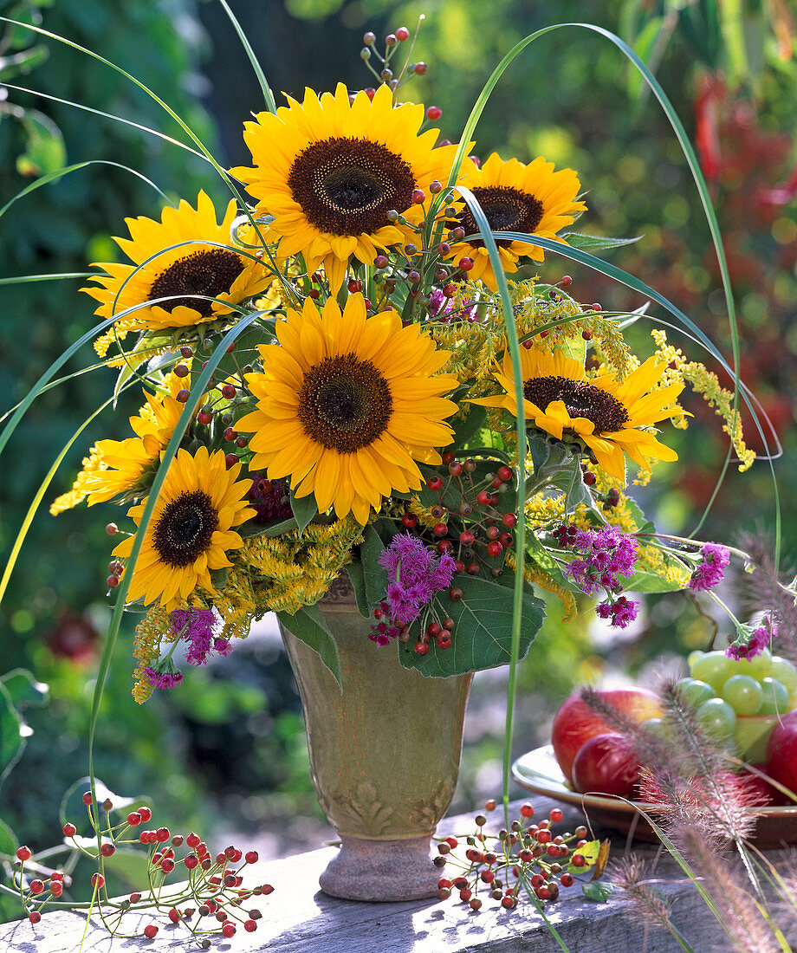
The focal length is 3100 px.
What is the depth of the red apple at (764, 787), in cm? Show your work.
Endpoints: (748, 764), (784, 806)
Real size ≈ 4.2 cm
Size in the image = √((784 - 748)² + (806 - 764)²) = 55 px
Distance = focal length · real size / size in the image = 3100 · 4.2 / 55 = 236.7 cm
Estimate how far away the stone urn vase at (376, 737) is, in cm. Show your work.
Endpoints: (345, 574), (396, 902)
Real size ≈ 24.5 cm
Size in the image = √((396 - 345)² + (902 - 574)²) = 332 px
Distance = focal length · real size / size in the image = 3100 · 24.5 / 332 = 228.8 cm
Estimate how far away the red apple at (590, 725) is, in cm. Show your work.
Endpoints: (560, 768), (657, 696)
Real size ≈ 9.6 cm
Size in the image = √((657 - 560)² + (768 - 696)²) = 121 px
Distance = focal length · real size / size in the image = 3100 · 9.6 / 121 = 246.0 cm
